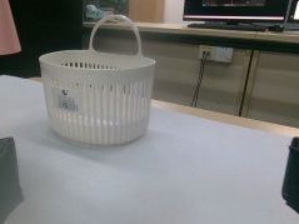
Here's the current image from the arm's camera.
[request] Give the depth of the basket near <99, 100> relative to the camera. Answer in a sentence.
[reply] The basket near <99, 100> sits about 320 mm away.
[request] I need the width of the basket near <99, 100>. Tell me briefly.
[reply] Maybe 143 mm.
